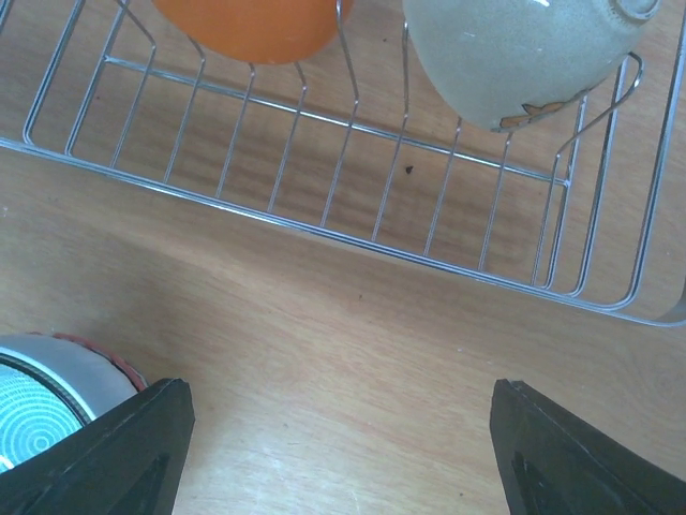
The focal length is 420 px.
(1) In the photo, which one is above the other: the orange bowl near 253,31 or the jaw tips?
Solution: the orange bowl near 253,31
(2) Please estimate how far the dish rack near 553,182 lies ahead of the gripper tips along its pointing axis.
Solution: 18.7 centimetres
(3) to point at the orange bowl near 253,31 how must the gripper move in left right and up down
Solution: left by 4.0 centimetres / up by 8.0 centimetres
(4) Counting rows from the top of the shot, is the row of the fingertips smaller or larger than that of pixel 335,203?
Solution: larger
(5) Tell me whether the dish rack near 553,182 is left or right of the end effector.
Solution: right
